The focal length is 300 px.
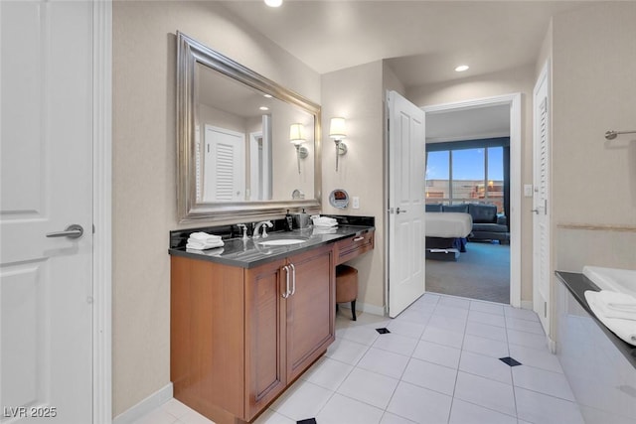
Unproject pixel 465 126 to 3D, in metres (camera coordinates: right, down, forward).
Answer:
(3.34, -1.93, 6.68)

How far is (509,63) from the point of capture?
2891mm

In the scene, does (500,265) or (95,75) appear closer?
(95,75)

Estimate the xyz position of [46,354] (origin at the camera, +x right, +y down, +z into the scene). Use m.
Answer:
(-1.16, 0.61, 1.26)

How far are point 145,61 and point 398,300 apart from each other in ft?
8.83

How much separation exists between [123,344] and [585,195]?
298 cm

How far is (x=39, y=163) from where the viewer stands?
1.23 meters

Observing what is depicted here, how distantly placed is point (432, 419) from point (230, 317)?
3.79 feet

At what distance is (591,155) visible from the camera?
2025 millimetres

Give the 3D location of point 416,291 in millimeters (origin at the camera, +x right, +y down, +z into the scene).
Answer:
(1083, 870, 3232)

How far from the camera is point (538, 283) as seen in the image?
9.02 feet

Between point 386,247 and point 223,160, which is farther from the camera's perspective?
point 386,247

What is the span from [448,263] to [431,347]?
9.86ft

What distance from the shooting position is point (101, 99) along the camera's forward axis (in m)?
1.39

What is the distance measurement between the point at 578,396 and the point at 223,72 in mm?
2828

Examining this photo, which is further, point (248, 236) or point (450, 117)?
point (450, 117)

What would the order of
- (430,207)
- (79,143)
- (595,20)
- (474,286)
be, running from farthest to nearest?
(430,207) → (474,286) → (595,20) → (79,143)

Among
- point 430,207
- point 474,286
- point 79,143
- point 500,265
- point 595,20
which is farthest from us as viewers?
point 430,207

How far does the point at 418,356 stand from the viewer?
82.9 inches

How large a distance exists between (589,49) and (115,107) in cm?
297

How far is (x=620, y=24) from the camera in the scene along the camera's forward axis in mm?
1962

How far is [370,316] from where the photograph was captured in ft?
9.37

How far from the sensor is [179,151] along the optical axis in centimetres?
172
